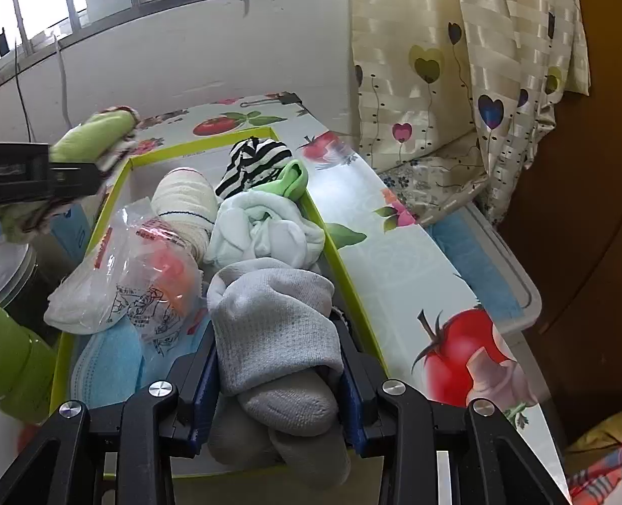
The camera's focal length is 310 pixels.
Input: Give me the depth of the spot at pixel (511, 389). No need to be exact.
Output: roughly 13 cm
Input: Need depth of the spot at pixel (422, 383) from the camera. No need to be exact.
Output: roughly 14 cm
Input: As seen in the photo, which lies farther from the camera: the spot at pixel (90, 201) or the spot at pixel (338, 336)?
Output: the spot at pixel (90, 201)
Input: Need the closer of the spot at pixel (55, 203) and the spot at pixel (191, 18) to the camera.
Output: the spot at pixel (55, 203)
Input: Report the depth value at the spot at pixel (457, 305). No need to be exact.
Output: roughly 17 cm
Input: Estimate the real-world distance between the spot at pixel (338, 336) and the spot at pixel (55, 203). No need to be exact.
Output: roughly 14 cm
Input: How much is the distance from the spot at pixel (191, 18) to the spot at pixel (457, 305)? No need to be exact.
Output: roughly 61 cm
